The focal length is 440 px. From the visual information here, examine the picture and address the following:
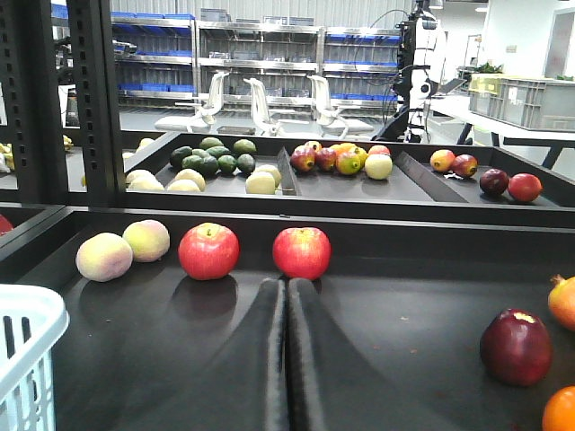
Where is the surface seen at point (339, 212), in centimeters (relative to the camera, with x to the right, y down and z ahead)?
(11.8, 2.3, 94.1)

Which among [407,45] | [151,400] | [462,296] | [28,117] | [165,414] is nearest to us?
[165,414]

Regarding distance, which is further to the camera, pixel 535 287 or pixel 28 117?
pixel 28 117

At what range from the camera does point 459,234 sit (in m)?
0.83

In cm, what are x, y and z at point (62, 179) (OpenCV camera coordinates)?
(-44.7, -4.6, 91.2)

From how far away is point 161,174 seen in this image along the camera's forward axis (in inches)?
51.50

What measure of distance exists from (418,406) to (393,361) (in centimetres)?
54.0

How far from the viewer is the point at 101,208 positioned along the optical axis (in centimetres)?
85.4

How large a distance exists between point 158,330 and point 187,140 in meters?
1.08

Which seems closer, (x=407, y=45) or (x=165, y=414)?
(x=165, y=414)

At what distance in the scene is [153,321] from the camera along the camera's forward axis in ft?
2.05

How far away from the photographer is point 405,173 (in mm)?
1485

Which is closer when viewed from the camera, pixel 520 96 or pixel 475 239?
pixel 475 239

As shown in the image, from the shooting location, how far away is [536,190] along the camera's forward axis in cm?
115.9

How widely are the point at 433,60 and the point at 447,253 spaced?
1.64 metres

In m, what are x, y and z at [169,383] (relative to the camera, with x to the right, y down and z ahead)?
(-0.130, 0.208, 0.512)

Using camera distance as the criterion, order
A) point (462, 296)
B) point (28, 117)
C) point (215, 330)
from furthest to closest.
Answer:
point (28, 117) > point (462, 296) > point (215, 330)

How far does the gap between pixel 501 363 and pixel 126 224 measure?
654 millimetres

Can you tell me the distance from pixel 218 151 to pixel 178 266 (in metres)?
0.71

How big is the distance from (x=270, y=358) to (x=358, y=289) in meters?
0.68

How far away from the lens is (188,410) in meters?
0.06

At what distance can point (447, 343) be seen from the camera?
0.60 metres

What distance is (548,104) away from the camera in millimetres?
1997
